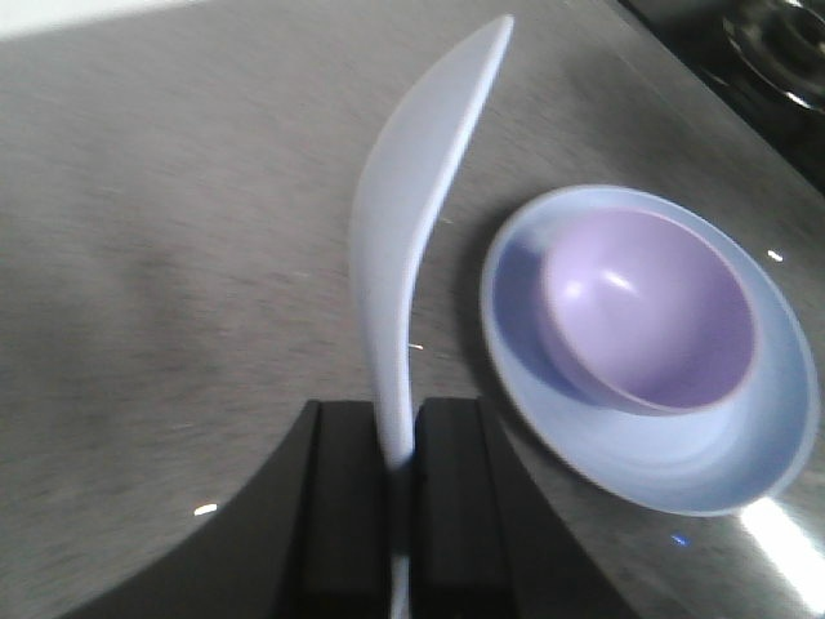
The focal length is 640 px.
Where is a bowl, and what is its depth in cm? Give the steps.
Position in the image: (646, 316)
Edges: (537, 294), (755, 331)
Apparent size = sqrt((755 - 537)**2 + (331 - 294)**2) = 221 px
Actual size ~ 13.2 cm
Distance = focal length * actual size / apparent size = 640 * 13.2 / 221 = 38.2 cm
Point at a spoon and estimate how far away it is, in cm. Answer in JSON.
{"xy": [414, 160], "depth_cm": 10.8}
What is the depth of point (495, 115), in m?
0.516
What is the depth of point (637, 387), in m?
0.383
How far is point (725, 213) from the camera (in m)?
0.520
